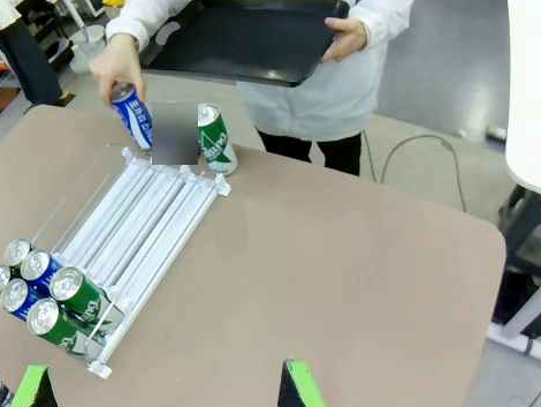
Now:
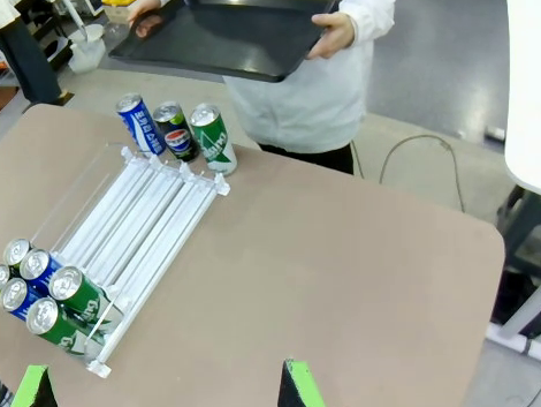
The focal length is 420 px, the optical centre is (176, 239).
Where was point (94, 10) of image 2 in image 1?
[95, 11]
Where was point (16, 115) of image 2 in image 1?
[17, 117]
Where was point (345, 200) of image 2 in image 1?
[346, 200]
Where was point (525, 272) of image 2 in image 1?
[527, 272]
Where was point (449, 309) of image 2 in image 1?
[450, 309]
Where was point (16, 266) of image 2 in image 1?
[17, 267]
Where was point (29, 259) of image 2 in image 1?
[30, 260]
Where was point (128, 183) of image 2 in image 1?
[129, 184]
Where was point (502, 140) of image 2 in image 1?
[503, 139]
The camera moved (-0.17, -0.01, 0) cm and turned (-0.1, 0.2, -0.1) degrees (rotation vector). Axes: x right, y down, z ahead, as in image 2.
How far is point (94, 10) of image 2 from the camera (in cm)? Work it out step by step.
In image 1: (95, 11)
Lens distortion: too large to triangulate
Depth ≈ 333.9 cm
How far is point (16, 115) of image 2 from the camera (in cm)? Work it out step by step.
In image 1: (17, 117)
Lens distortion: too large to triangulate
Depth ≈ 288.6 cm
